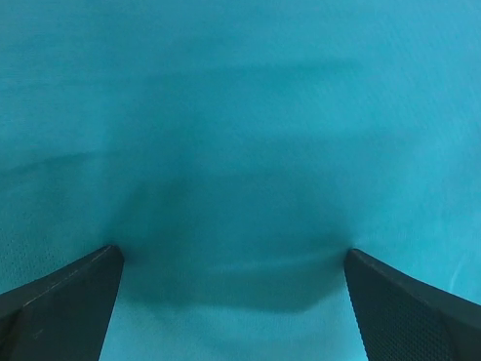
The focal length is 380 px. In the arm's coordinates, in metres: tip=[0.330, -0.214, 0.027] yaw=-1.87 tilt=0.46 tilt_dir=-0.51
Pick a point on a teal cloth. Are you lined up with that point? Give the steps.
Teal cloth: at (237, 129)
Spot straight below the gripper: (229, 257)
Offset right in the image ≈ 0.002 m
Offset up in the image ≈ 0.051 m
Image right, in the arm's axes = (cos(yaw), sin(yaw)) = (cos(-1.87), sin(-1.87)) = (-0.295, -0.956)
Image up, in the arm's axes = (-sin(yaw), cos(yaw)) = (0.956, -0.295)
Move = offset right * image right + offset up * image up = 0.002 * (-0.295, -0.956) + 0.051 * (0.956, -0.295) = (0.048, -0.017) m
New position = tip + move = (0.330, -0.214) + (0.048, -0.017) = (0.378, -0.231) m
Distance to move = sqrt(0.048^2 + (-0.017)^2) = 0.051 m
Lined up (within 0.02 m)? 0.051 >= 0.02, so no
